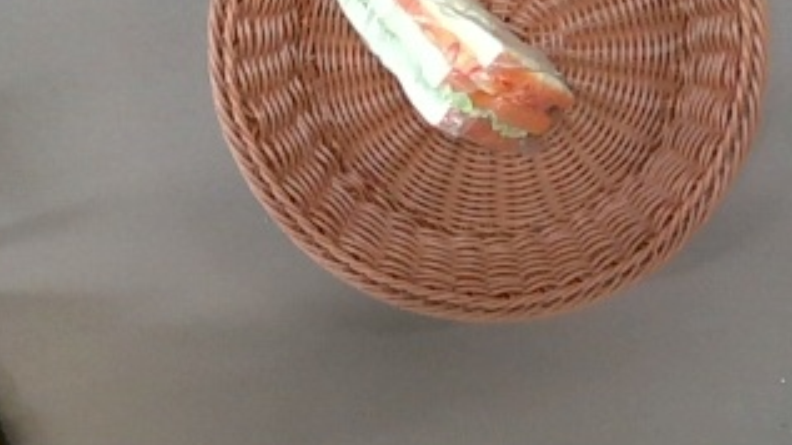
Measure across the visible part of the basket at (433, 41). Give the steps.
True span ≈ 29.0 cm
Edge pixels: (211, 41), (765, 41)
Apparent span = 765 − 211 = 554 px
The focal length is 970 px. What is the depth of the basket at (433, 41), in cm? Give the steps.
Depth = focal length × true span ÷ apparent span = 970 × 29.0 ÷ 554 = 50.8 cm
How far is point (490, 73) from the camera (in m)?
0.45
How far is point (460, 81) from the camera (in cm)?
44.0
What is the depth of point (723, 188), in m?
0.52
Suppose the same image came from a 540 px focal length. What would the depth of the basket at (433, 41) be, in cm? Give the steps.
Depth = focal length × true span ÷ apparent span = 540 × 29.0 ÷ 554 = 28.3 cm
